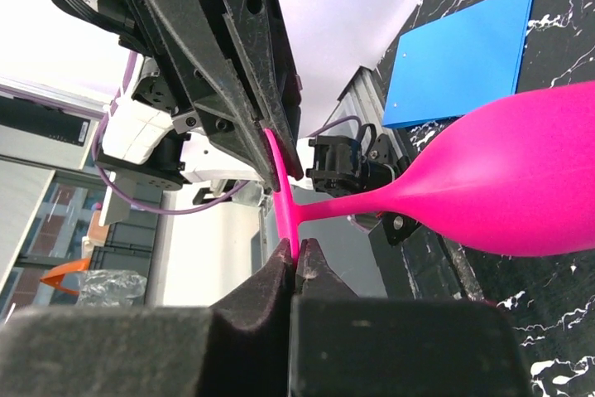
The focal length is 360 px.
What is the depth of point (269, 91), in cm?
15.4
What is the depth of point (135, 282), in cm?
207.3
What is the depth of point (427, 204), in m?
0.155
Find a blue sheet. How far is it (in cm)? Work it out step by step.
Pixel: (461, 53)
Endpoints: (388, 92), (525, 36)
Size in the image = sqrt((525 - 388)^2 + (92 - 36)^2) = 148 px
True size ≈ 22.2 cm
Depth = focal length * true size / size in the image = 360 * 22.2 / 148 = 54.0 cm
